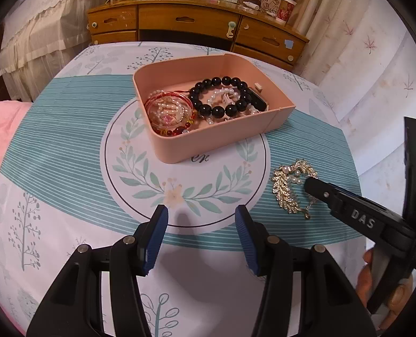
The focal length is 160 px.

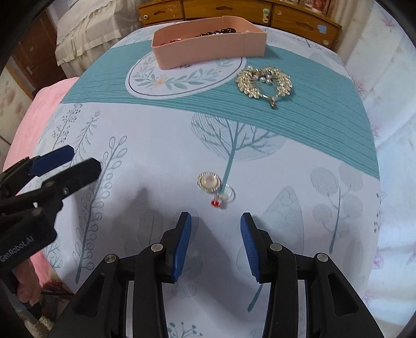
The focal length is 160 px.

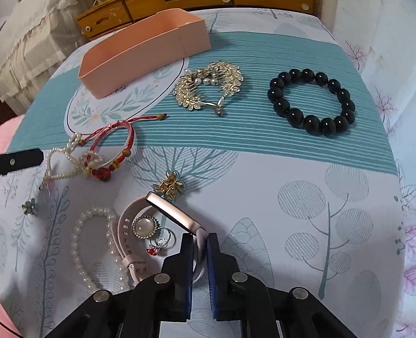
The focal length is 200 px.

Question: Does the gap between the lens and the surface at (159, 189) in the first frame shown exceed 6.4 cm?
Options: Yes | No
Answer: Yes

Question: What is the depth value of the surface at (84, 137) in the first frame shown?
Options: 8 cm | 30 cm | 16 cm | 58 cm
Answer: 16 cm

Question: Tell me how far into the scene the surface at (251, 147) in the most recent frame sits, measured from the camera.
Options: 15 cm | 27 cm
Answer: 15 cm

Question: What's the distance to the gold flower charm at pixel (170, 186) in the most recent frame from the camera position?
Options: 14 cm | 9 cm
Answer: 14 cm

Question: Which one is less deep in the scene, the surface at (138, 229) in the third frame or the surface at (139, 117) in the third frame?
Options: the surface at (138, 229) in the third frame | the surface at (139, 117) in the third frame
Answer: the surface at (138, 229) in the third frame

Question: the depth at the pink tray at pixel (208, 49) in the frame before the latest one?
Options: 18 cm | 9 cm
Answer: 18 cm

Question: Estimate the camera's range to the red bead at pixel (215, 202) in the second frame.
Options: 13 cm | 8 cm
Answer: 13 cm

